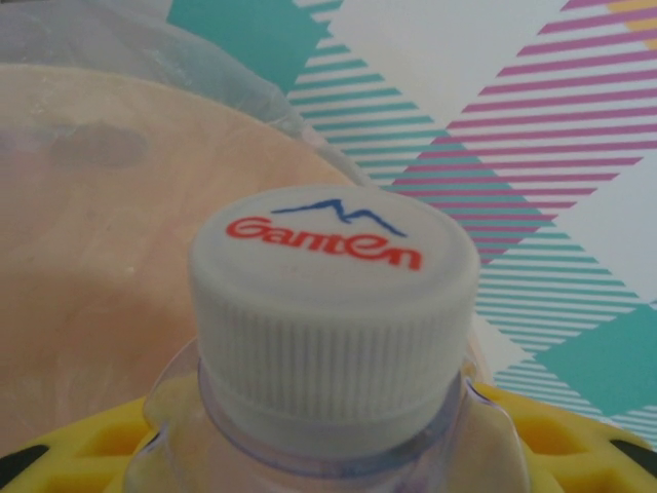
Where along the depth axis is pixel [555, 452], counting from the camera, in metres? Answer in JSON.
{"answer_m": 0.063}

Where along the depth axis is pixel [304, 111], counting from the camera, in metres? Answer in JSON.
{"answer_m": 0.255}

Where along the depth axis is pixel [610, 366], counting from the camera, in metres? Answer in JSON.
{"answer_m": 0.294}

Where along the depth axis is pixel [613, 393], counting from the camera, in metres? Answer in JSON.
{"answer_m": 0.308}

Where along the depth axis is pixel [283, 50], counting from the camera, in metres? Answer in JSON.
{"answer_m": 0.237}

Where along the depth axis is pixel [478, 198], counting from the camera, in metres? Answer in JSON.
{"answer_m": 0.252}

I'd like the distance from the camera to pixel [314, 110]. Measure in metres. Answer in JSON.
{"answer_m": 0.252}

